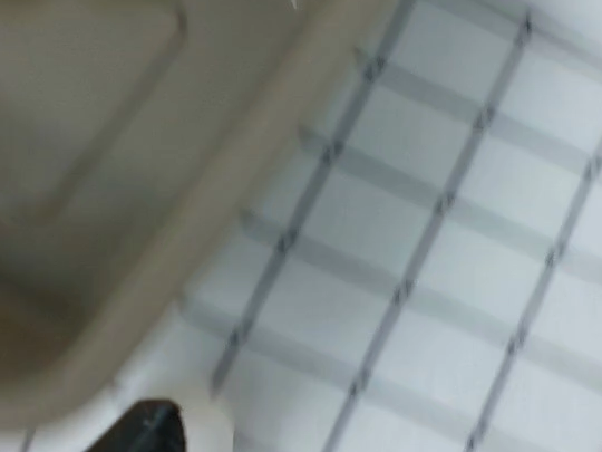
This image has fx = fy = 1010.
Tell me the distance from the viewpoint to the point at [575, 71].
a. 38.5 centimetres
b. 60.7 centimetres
a

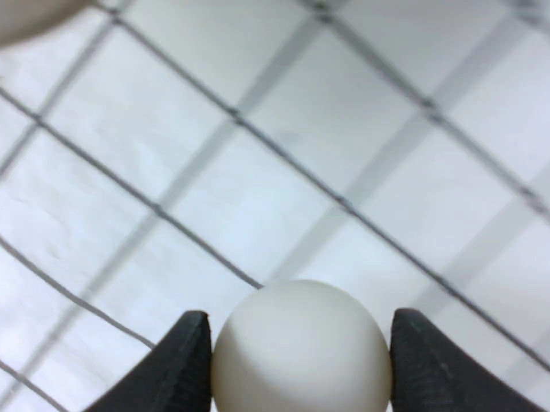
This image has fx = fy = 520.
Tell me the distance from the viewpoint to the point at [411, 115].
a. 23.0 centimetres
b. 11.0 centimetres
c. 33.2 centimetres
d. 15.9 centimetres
d

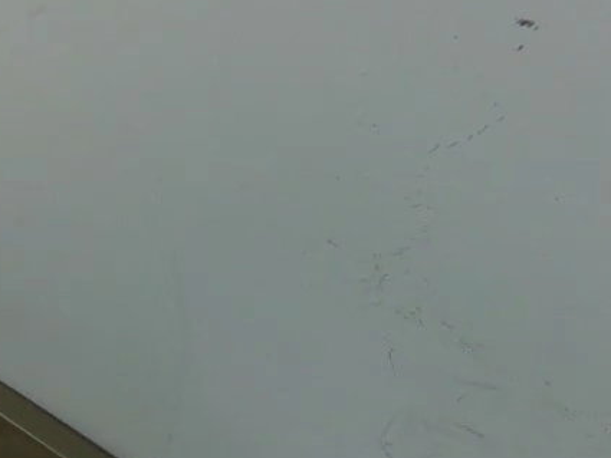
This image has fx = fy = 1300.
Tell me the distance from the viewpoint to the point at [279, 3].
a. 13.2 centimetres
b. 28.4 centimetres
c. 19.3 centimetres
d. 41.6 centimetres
d

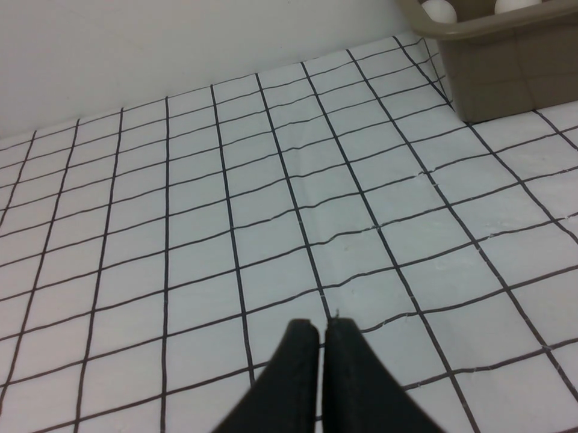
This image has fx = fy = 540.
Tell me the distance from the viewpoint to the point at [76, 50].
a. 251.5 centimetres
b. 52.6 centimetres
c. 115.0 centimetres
b

